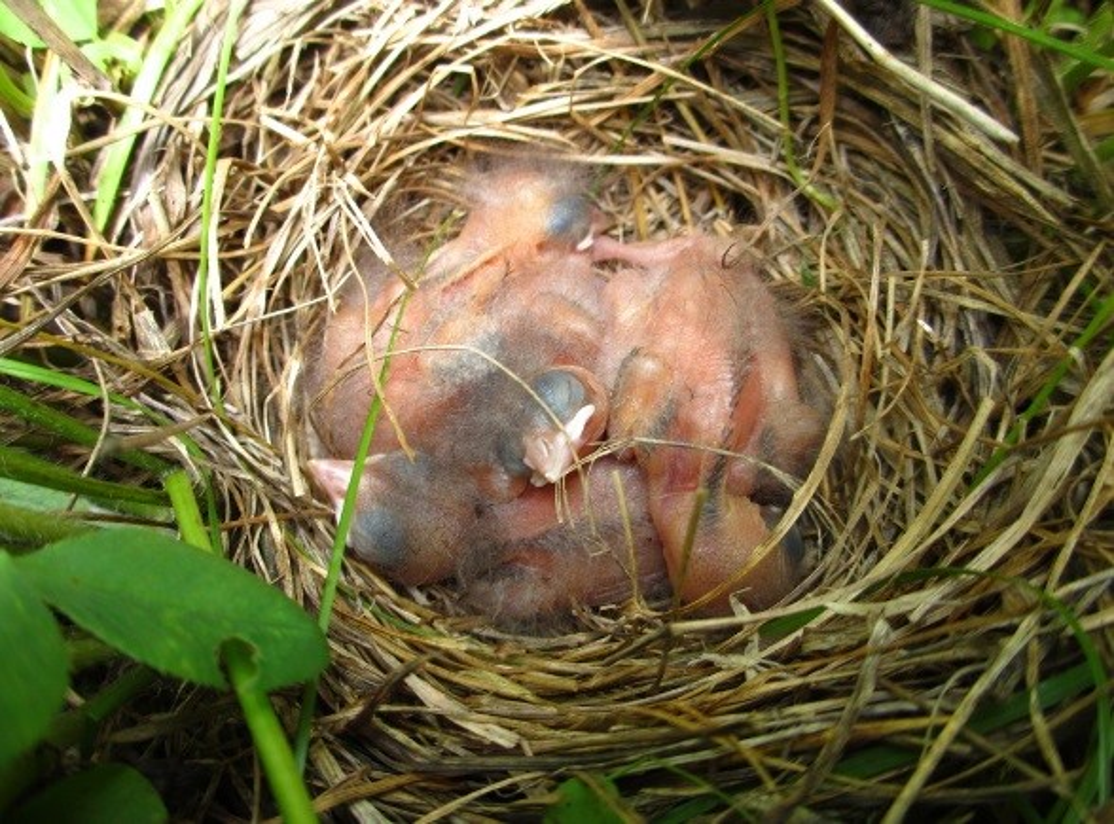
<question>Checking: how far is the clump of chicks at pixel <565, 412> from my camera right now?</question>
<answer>13.6 centimetres.</answer>
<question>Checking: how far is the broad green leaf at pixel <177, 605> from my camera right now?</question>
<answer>10.4 centimetres.</answer>
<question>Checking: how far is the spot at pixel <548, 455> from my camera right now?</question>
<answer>13.5 centimetres.</answer>
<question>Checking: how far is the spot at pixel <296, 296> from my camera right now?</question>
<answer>15.3 centimetres.</answer>
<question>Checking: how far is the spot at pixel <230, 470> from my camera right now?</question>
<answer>13.7 centimetres.</answer>
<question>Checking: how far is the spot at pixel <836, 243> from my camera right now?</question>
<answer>15.4 centimetres.</answer>
